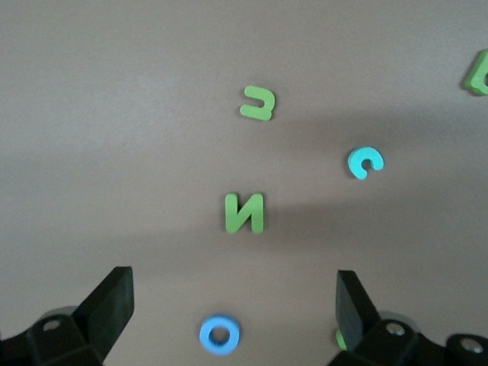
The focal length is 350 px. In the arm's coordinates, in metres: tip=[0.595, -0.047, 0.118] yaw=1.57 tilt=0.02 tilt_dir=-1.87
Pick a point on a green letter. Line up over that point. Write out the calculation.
Green letter: pixel (252, 210)
Going straight down, the gripper lands at: (247, 221)
Error right in the picture ≈ 0.005 m
Error up in the picture ≈ 0.009 m
Picture right, in the arm's axes = (cos(yaw), sin(yaw)) = (cos(1.57), sin(1.57)) = (0.001, 1.000)
Picture up, in the arm's axes = (-sin(yaw), cos(yaw)) = (-1.000, 0.001)
Move = error right × picture right + error up × picture up = 0.005 × (0.001, 1.000) + 0.009 × (-1.000, 0.001) = (-0.009, 0.005) m
Target = tip + move = (0.595, -0.047) + (-0.009, 0.005) = (0.586, -0.042) m
Length of the move = √((-0.009)² + 0.005²) = 0.010 m
Lined up before the move (within 0.02 m)? 0.010 < 0.02, so yes
